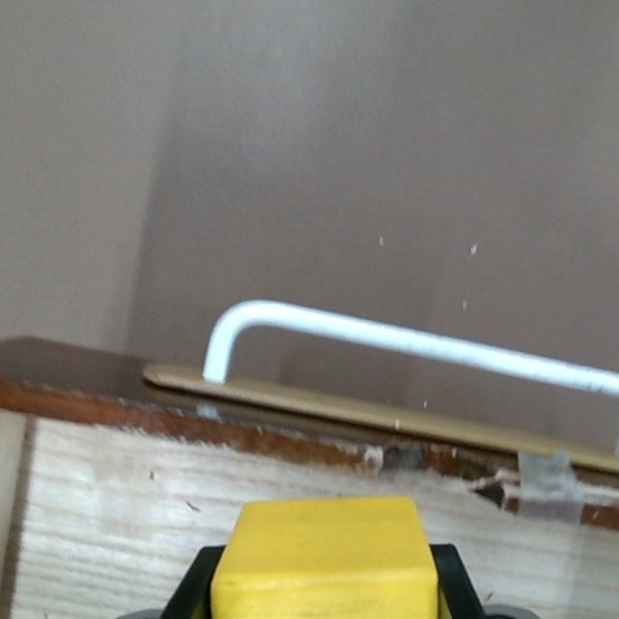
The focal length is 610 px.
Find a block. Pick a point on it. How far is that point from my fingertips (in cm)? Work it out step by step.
Where the fingertips would meet: at (328, 572), depth: about 16.4 cm
Block: at (326, 608), depth: about 12.7 cm
Forward = object depth - fingertip depth = 12.7 - 16.4 = -3.7 cm
Right of the fingertips: about 0.2 cm
Down from the fingertips: about -0.6 cm
Total distance = sqrt(forward^2 + right^2 + down^2) = sqrt((-3.7)^2 + 0.2^2 + (-0.6)^2) = 3.8 cm
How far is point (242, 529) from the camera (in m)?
0.150
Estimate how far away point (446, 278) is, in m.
0.355
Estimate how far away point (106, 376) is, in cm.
19.5
